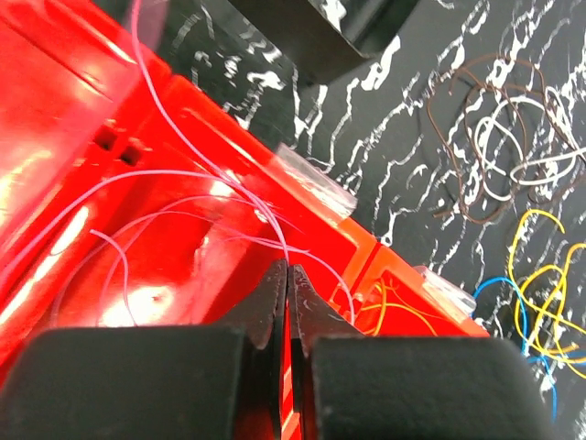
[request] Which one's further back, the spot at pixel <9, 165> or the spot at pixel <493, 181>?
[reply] the spot at pixel <493, 181>
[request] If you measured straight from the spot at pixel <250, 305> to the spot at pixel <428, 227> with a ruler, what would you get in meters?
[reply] 0.247 metres
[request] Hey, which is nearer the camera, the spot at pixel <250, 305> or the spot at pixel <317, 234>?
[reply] the spot at pixel <250, 305>
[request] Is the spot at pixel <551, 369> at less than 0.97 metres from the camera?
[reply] yes
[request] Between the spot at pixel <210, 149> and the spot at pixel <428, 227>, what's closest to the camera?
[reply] the spot at pixel <210, 149>
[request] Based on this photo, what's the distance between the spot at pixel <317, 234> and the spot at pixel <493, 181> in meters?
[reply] 0.238 metres
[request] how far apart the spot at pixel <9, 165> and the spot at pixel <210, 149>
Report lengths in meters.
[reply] 0.100 metres
